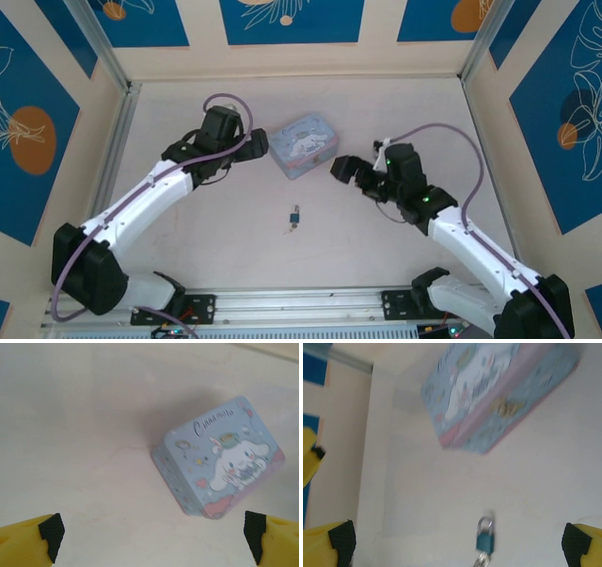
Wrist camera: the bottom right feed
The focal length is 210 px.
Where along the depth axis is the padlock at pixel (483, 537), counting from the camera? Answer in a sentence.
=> The padlock at pixel (483, 537) appears at a camera distance of 11.1 inches.
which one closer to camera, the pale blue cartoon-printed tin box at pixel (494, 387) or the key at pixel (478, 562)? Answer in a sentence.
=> Of the key at pixel (478, 562) and the pale blue cartoon-printed tin box at pixel (494, 387), the one nearer the lens is the pale blue cartoon-printed tin box.
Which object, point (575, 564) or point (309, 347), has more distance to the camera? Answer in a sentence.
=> Of point (575, 564) and point (309, 347), the more distant from the viewpoint is point (309, 347).
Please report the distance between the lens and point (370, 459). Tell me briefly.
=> The camera is separated from point (370, 459) by 26.1 inches.
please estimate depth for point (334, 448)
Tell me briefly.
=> The depth of point (334, 448) is 28.7 inches.
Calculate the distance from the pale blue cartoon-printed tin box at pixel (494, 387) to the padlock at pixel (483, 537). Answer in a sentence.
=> The padlock at pixel (483, 537) lies at a distance from the pale blue cartoon-printed tin box at pixel (494, 387) of about 7.5 inches.
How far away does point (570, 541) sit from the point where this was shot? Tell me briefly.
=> Point (570, 541) lies at roughly 3.4 inches from the camera.
